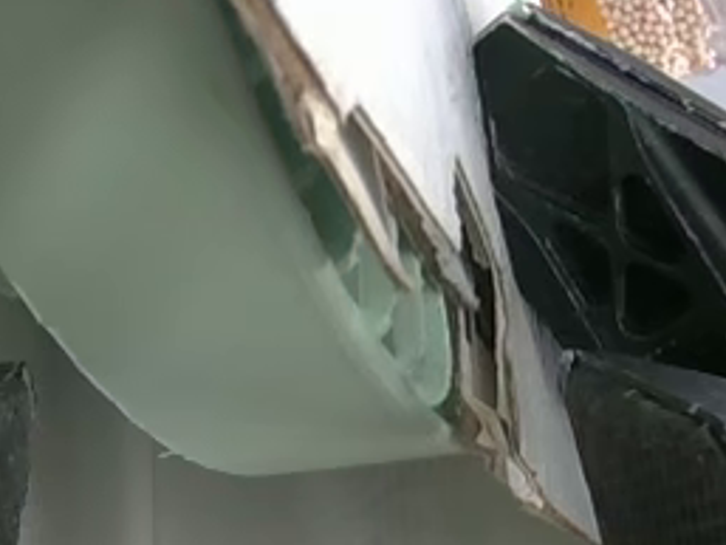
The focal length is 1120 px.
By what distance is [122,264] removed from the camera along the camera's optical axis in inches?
2.98

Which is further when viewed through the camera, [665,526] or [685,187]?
[685,187]

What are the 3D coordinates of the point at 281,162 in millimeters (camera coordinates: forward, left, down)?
(67, 5, -7)

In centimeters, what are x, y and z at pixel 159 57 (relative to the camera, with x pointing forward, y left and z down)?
(6.5, 1.2, -1.2)

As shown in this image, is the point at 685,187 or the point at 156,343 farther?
the point at 685,187

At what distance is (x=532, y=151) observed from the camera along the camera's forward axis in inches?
5.18

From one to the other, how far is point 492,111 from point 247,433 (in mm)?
57

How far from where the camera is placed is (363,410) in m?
0.085

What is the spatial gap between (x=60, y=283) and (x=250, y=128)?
2.1 cm

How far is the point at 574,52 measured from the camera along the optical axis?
0.133 meters

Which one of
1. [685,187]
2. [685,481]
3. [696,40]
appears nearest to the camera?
[685,481]

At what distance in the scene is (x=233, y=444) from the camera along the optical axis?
9.3cm

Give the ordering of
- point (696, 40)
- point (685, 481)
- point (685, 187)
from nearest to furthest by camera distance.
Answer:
point (685, 481)
point (685, 187)
point (696, 40)

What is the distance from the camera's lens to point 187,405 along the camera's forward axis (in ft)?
0.291

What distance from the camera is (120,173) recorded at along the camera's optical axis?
71 millimetres

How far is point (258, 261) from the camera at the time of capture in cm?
7.3

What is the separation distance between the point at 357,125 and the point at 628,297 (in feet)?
0.253

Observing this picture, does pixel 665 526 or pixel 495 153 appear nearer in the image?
pixel 665 526

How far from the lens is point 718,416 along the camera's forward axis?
0.263 ft

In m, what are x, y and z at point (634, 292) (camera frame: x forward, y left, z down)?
(0.132, -0.031, 0.002)

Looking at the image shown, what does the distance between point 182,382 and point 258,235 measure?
0.019 metres

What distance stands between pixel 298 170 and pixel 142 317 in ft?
0.062

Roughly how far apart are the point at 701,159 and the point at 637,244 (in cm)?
1.1
